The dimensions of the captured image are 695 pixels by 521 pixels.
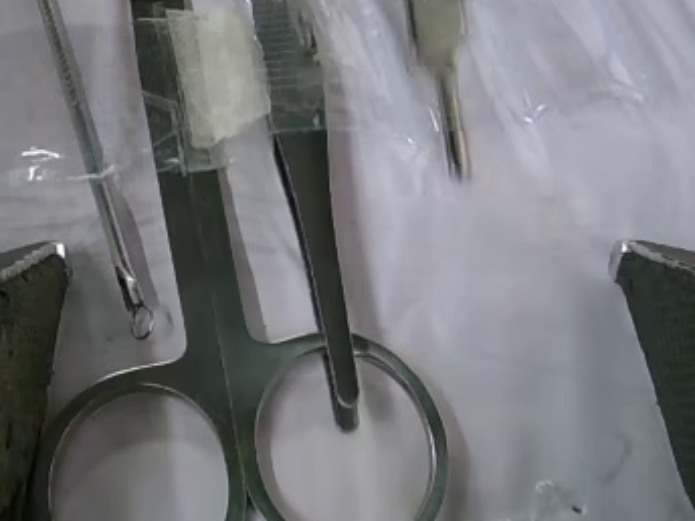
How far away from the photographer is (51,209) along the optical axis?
0.10 meters

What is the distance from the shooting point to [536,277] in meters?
0.11

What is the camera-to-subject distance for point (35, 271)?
0.09 m

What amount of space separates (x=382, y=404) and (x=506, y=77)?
0.06 meters

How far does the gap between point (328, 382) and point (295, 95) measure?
0.144ft

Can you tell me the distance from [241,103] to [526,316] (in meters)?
0.05

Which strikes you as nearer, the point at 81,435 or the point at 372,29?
the point at 81,435

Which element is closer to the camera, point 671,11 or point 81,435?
point 81,435

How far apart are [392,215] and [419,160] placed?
1.0cm

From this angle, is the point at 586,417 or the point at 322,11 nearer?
the point at 586,417

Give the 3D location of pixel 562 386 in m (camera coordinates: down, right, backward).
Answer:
(0.015, 0.025, -0.098)

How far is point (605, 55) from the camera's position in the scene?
0.12 meters

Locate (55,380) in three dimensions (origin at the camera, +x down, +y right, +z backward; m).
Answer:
(0.014, -0.035, -0.092)

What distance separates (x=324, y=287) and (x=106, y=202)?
0.105 feet

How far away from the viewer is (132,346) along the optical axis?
96 mm

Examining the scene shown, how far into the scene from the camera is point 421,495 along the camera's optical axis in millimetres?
89

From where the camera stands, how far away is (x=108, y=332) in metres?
0.10

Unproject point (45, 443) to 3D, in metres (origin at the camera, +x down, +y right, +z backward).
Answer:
(0.021, -0.034, -0.087)

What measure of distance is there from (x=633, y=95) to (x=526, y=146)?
0.065ft

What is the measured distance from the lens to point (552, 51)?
126mm

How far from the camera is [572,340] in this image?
0.10 meters
